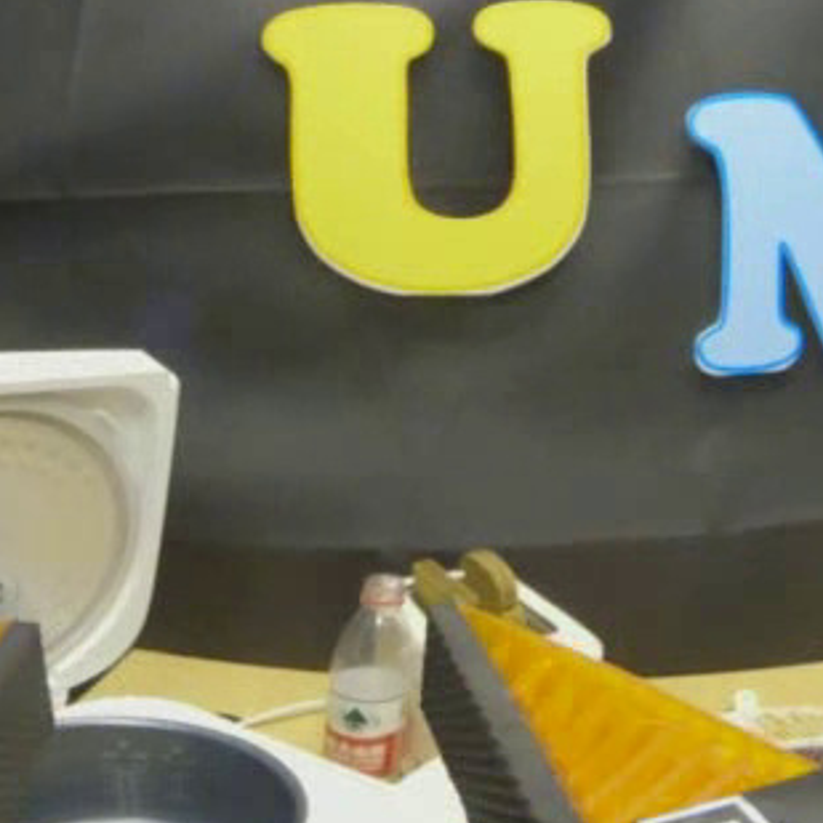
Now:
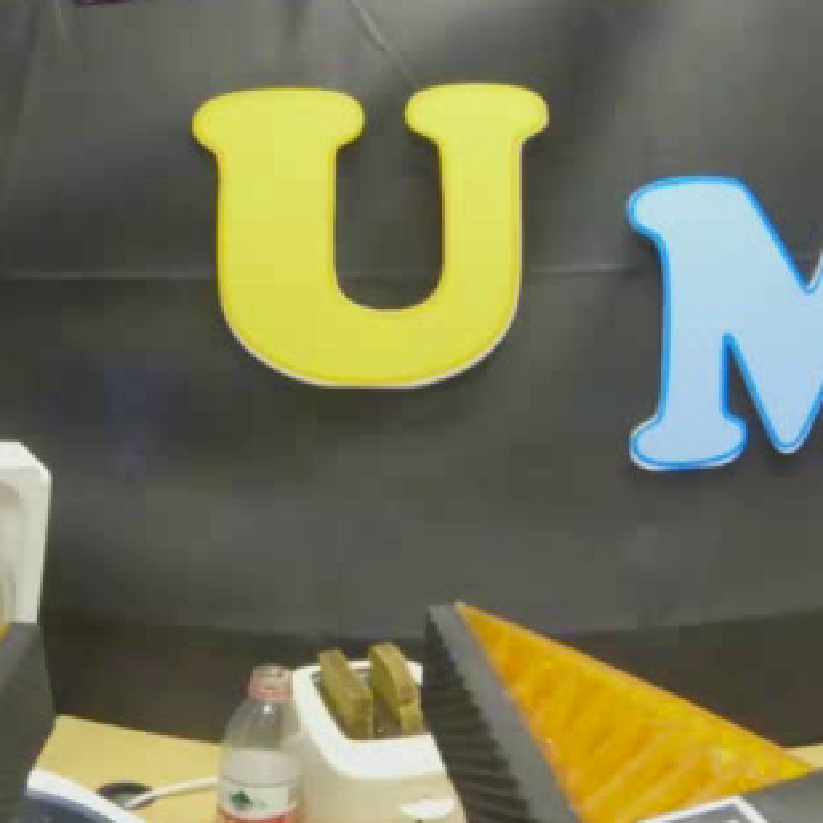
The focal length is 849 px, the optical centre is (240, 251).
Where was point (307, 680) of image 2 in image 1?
[407, 591]
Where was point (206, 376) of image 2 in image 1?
[278, 290]
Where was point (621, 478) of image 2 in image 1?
[686, 383]
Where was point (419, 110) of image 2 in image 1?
[487, 24]
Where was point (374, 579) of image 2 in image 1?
[454, 489]
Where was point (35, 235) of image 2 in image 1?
[100, 156]
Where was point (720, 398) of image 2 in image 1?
[777, 305]
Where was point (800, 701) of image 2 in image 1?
out of view
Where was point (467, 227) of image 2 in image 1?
[536, 137]
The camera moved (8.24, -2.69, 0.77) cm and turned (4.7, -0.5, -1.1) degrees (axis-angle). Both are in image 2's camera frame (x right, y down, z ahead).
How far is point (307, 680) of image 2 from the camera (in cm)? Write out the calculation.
In image 1: (407, 591)
Lens distortion: too large to triangulate
Depth: about 63.7 cm
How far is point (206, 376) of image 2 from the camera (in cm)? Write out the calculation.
In image 1: (278, 290)
Lens distortion: too large to triangulate
Depth: about 83.4 cm
